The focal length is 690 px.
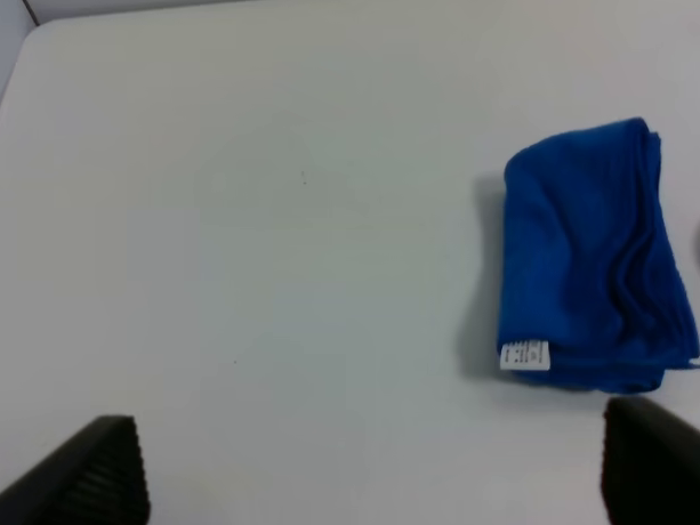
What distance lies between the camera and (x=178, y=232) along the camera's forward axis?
1.487 ft

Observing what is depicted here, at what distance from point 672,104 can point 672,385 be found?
0.197 metres

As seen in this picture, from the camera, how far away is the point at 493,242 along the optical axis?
41.9 cm

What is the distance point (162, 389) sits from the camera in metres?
0.393

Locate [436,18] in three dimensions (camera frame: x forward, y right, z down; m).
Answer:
(0.534, 0.066, -0.187)

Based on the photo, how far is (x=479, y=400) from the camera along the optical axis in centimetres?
36.7

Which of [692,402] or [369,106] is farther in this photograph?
[369,106]

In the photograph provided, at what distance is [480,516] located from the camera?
335 millimetres

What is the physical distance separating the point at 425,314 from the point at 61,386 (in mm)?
214

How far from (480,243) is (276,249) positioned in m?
0.126

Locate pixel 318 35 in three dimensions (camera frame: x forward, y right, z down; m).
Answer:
(0.543, -0.025, -0.177)

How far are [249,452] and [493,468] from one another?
12.6cm

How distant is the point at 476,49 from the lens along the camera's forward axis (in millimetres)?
511

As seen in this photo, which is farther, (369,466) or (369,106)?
(369,106)

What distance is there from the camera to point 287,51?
21.15 inches

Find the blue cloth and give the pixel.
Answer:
(595, 257)

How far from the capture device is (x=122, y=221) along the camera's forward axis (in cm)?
46.4
